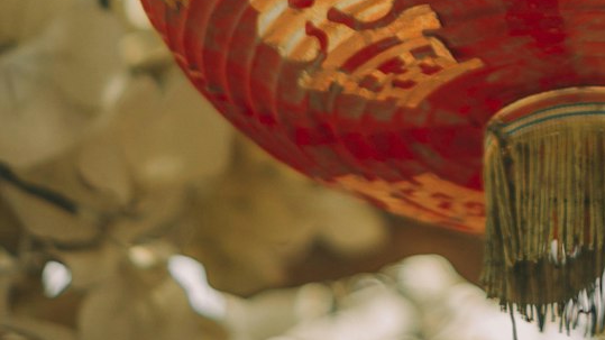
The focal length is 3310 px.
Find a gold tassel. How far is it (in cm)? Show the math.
Position in the image: (586, 209)
Edge pixels: (584, 90), (589, 333)
Span in pixels = sqrt((589 - 584)^2 + (333 - 90)^2) = 243 px
Actual span ≈ 9.2 cm
Depth = focal length * actual span / span in pixels = 3310 * 9.2 / 243 = 125.3 cm
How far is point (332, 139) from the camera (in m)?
1.292
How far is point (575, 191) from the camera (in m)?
1.232
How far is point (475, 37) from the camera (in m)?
1.209
